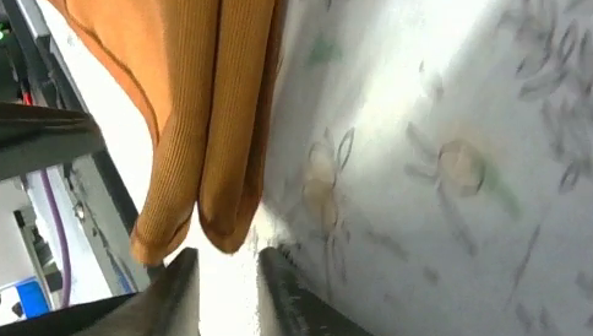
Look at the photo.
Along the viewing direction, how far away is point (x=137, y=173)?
Its depth is about 9.5 inches.
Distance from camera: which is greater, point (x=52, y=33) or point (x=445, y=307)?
Point (x=52, y=33) is the farther one.
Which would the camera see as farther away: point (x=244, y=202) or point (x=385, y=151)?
My answer is point (x=244, y=202).
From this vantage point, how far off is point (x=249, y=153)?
It's 5.3 inches away.
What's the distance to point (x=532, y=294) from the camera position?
It's 3.2 inches away.
